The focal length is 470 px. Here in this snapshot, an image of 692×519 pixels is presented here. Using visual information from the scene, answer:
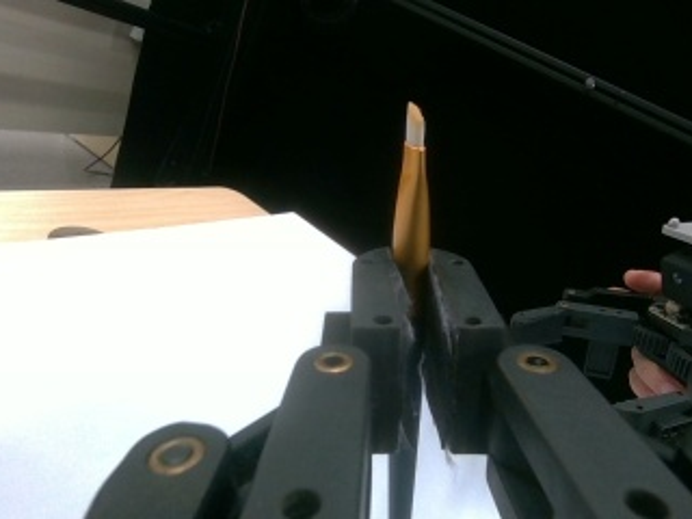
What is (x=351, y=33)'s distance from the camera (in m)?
1.20

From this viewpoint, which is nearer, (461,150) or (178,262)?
(178,262)

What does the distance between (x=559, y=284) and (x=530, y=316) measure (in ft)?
2.75

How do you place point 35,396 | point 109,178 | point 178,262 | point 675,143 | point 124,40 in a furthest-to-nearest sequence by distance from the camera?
point 109,178, point 124,40, point 675,143, point 178,262, point 35,396

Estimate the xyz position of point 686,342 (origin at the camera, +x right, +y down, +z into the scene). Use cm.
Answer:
(19.6, 4.8, 26.1)

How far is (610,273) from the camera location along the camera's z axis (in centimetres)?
100.0

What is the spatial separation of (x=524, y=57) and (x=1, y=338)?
1071mm

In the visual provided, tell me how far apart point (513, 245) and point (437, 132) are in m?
0.33

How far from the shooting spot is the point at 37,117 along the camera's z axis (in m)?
1.46

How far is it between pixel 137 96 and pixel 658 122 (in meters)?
1.21

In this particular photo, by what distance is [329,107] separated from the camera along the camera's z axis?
1.26 metres

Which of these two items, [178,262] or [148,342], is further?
[178,262]

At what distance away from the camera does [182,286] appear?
1.179ft

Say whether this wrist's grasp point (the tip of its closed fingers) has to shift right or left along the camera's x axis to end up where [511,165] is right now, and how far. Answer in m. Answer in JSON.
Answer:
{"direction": "right", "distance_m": 0.366}

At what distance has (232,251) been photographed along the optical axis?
1.435 feet

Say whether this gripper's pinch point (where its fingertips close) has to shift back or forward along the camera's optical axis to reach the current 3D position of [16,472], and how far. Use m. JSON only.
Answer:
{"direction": "forward", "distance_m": 0.085}

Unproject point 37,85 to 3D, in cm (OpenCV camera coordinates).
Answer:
(-90.3, -51.1, 140.1)

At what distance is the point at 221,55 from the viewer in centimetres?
129.4

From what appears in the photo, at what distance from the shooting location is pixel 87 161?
72.96 inches

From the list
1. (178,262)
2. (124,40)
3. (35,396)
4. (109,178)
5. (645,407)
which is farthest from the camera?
(109,178)

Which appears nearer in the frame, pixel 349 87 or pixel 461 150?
pixel 461 150

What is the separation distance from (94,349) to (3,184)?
1.68m

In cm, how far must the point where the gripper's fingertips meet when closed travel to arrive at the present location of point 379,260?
1.2

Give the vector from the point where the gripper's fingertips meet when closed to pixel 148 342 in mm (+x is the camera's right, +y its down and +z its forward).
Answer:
(-136, 44, 181)

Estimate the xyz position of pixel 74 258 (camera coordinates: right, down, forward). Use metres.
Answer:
(-0.189, -0.001, 0.333)

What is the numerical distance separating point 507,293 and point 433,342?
42.86 inches

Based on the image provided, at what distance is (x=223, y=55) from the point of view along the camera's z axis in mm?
1299
